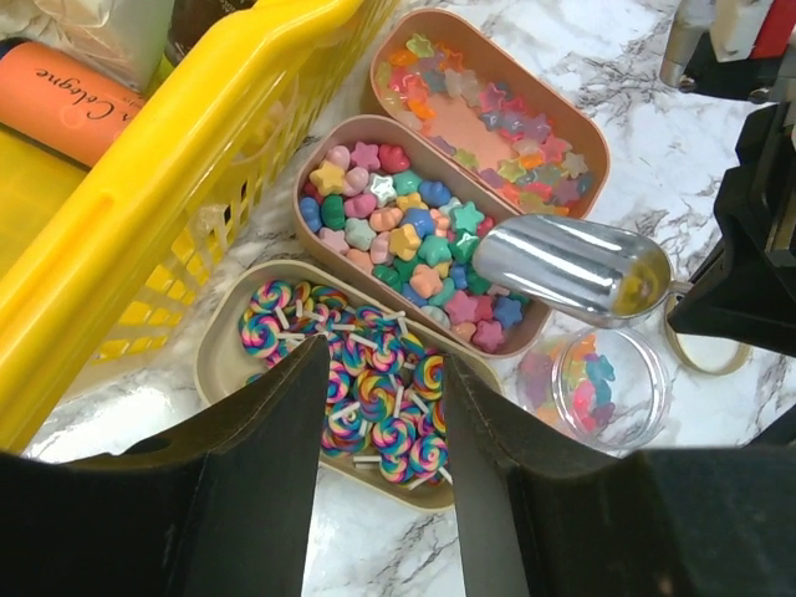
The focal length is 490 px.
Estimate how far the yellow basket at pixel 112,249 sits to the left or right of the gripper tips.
1.7 inches to the left
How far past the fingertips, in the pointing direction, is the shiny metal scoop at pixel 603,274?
4.1 inches
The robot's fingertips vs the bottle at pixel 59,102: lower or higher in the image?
lower
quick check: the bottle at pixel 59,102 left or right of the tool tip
left
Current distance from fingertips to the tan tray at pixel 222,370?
7.6 inches
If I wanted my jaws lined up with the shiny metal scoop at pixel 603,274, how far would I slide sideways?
4.7 inches to the right
